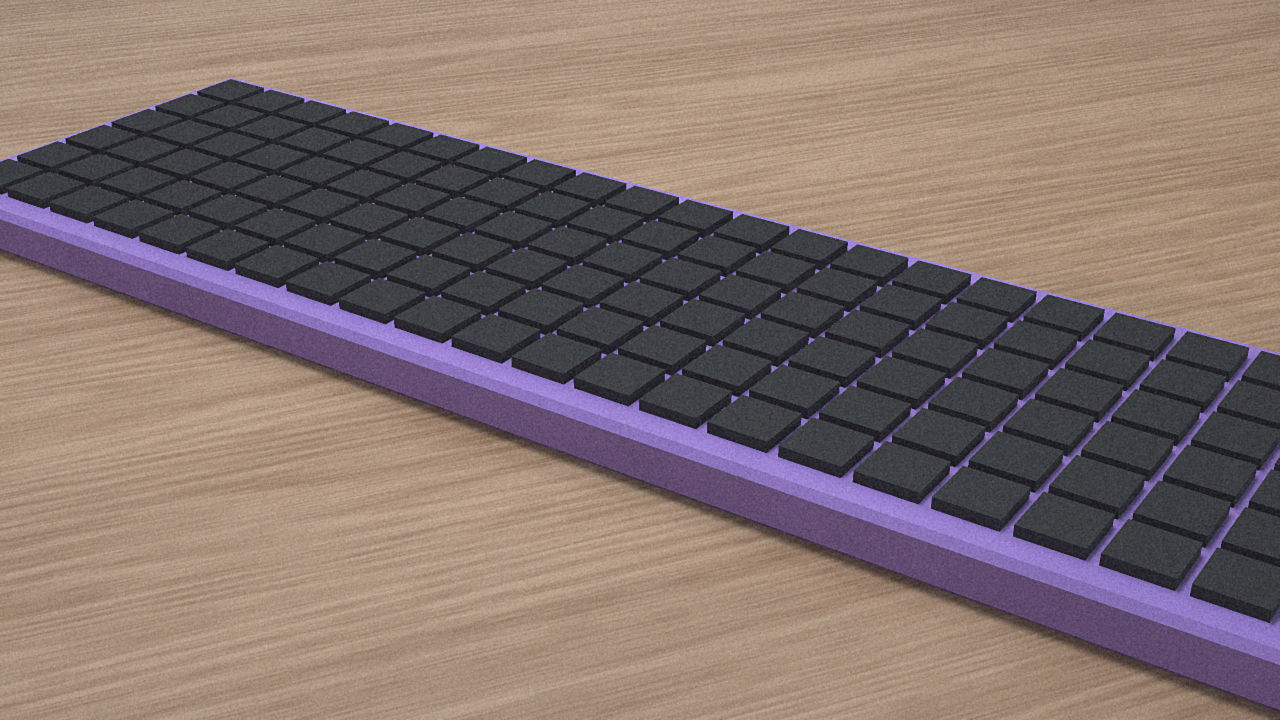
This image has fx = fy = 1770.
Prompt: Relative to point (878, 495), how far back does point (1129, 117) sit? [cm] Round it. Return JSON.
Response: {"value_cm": 26}

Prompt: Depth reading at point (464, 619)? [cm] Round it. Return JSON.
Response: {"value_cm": 37}

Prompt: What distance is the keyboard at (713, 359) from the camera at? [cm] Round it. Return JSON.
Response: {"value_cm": 44}

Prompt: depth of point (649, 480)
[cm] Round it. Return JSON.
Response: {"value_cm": 41}

